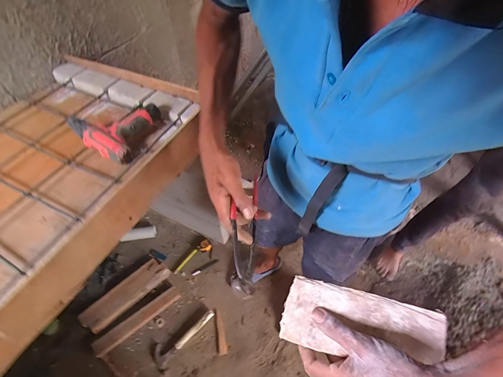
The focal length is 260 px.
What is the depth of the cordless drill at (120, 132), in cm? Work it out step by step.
Opposite edges: (70, 126), (160, 112)
Real span ≈ 23.9 cm
Span in the image = sqrt((160 - 70)^2 + (126 - 112)^2) = 91 px
Distance from the camera = focal length * real span / span in the image = 260 * 23.9 / 91 = 68.3 cm
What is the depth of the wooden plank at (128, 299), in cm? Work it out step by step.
Opposite edges: (84, 327), (163, 263)
Real span ≈ 47.1 cm
Span in the image = sqrt((163 - 84)^2 + (327 - 263)^2) = 102 px
Distance from the camera = focal length * real span / span in the image = 260 * 47.1 / 102 = 120.1 cm
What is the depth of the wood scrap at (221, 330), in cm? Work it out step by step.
Opposite edges: (219, 310), (223, 355)
Real span ≈ 19.6 cm
Span in the image = sqrt((223 - 219)^2 + (355 - 310)^2) = 45 px
Distance from the camera = focal length * real span / span in the image = 260 * 19.6 / 45 = 113.2 cm
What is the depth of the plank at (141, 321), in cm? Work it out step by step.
Opposite edges: (94, 352), (179, 291)
Real span ≈ 46.2 cm
Span in the image = sqrt((179 - 94)^2 + (352 - 291)^2) = 105 px
Distance from the camera = focal length * real span / span in the image = 260 * 46.2 / 105 = 114.4 cm
